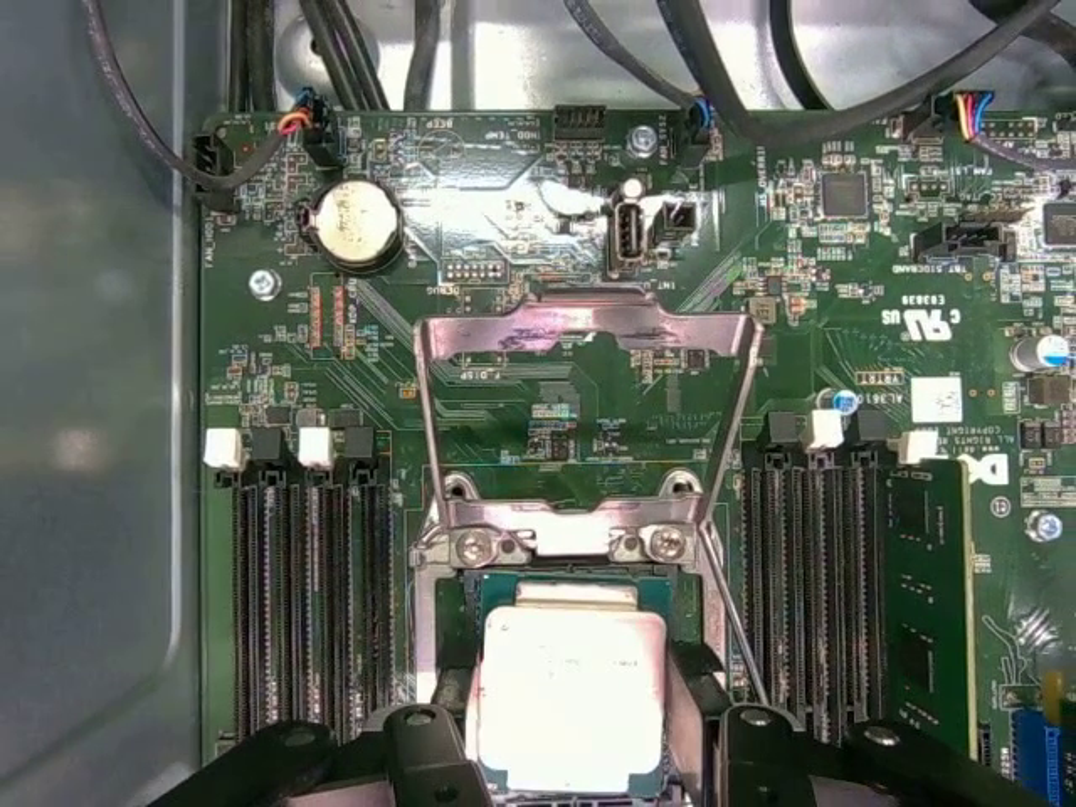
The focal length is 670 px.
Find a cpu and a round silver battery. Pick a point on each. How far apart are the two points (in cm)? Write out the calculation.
Cpu: at (564, 690), depth ≈ 15.2 cm
Round silver battery: at (357, 224), depth ≈ 16.1 cm
Offset across the image ≈ 12.0 cm
Depth offset = 16.1 − 15.2 = 0.9 cm
Straight-line distance = √(offset across the image² + depth offset²) = √(12.0² + 0.9²) = 12.0 cm
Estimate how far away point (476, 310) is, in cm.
16.8
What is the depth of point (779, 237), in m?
0.170
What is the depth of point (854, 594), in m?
0.163
